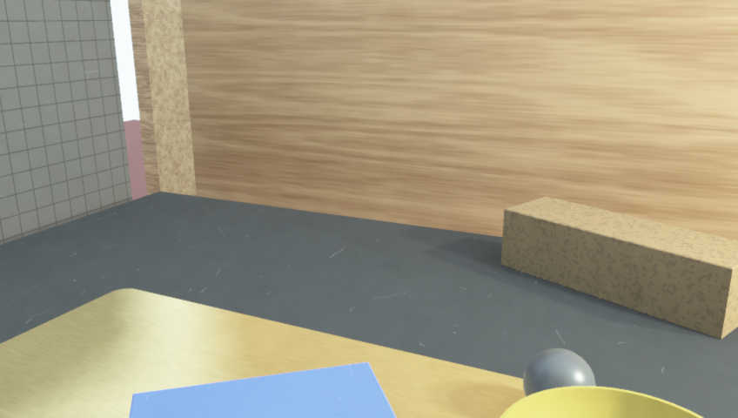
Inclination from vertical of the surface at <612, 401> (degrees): 17
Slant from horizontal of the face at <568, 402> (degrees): 72
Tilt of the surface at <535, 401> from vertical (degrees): 12
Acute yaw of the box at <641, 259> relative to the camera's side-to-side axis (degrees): 49
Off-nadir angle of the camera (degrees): 74
